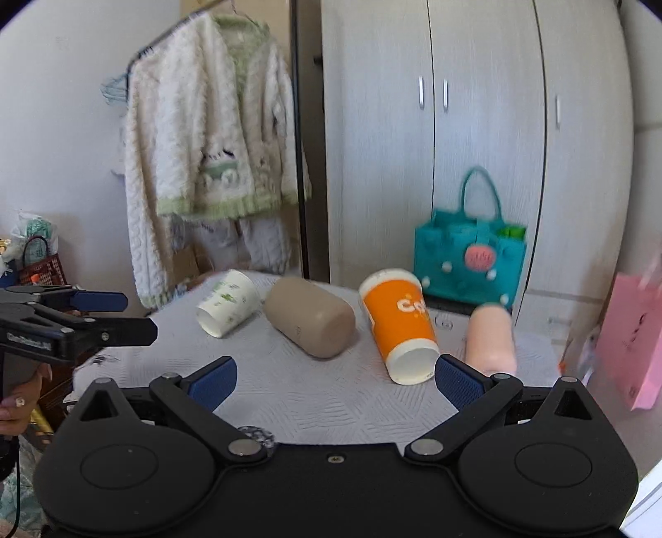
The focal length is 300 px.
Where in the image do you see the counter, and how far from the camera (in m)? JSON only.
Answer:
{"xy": [331, 397], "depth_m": 0.307}

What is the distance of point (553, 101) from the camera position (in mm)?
600

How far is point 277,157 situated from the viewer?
3.050ft

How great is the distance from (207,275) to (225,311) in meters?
0.919

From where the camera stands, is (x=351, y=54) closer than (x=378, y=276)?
No

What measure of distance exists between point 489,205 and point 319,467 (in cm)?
93.2

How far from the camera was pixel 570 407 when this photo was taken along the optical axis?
6.8 centimetres

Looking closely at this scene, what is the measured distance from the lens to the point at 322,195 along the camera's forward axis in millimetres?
1236

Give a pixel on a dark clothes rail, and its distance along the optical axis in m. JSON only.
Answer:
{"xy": [300, 166], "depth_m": 0.753}

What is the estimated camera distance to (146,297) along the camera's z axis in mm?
930

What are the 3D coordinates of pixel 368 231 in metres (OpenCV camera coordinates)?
(0.114, -0.190, 1.000)

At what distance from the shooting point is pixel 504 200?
0.793 meters

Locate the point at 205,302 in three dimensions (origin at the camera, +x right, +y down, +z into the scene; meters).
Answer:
(-0.170, 0.018, 0.386)

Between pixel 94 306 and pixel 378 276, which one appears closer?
pixel 94 306

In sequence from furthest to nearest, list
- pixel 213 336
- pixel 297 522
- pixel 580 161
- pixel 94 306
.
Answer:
pixel 580 161
pixel 213 336
pixel 94 306
pixel 297 522

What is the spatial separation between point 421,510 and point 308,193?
102.3 centimetres

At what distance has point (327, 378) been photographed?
1.093 ft

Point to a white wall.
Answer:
(58, 124)

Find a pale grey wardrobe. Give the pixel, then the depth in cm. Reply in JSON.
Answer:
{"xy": [476, 137], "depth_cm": 74.9}

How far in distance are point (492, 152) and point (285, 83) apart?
0.667m

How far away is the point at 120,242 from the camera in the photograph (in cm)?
124.9
